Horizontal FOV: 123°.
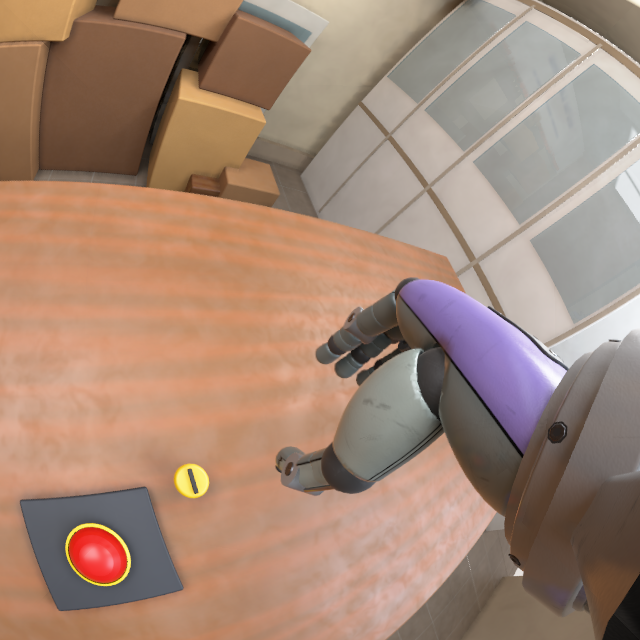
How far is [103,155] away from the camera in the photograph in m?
1.27

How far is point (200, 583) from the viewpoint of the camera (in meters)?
0.22

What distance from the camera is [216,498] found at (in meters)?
0.28

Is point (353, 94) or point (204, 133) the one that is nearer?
point (204, 133)

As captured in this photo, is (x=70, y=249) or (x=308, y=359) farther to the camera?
(x=308, y=359)

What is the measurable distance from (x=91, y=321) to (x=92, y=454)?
15.6 centimetres

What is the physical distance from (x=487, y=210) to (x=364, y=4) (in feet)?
5.81

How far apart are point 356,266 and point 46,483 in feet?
2.18

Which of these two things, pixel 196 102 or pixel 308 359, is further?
pixel 196 102

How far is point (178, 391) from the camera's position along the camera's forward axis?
321 mm

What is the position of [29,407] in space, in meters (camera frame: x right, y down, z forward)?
(-0.308, 0.093, 0.200)

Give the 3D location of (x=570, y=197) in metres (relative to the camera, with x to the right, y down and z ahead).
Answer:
(1.208, -0.591, 0.998)

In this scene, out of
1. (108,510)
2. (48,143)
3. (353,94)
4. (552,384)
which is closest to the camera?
(552,384)

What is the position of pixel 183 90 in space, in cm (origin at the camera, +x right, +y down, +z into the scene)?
(-67.6, -113.6, 106.5)

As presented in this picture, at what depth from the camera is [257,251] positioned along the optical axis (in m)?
0.50

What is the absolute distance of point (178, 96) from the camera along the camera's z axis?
1027 mm

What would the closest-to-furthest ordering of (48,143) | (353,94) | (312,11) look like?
1. (48,143)
2. (312,11)
3. (353,94)

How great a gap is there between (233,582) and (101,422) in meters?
0.23

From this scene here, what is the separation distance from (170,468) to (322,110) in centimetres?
274.7

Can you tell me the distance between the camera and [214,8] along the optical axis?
822 mm

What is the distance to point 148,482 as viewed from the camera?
250mm

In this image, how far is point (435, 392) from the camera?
0.246 ft

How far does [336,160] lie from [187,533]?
2552 millimetres
